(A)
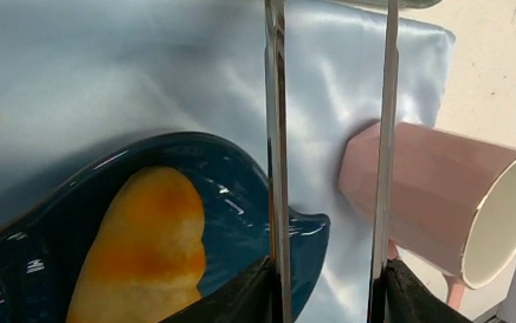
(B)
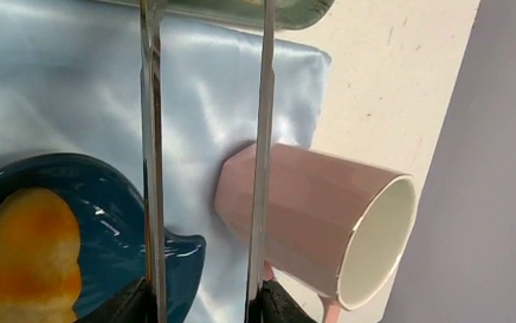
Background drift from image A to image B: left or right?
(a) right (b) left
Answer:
b
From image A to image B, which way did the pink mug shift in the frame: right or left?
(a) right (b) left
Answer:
b
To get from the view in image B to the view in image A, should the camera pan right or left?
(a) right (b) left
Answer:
b
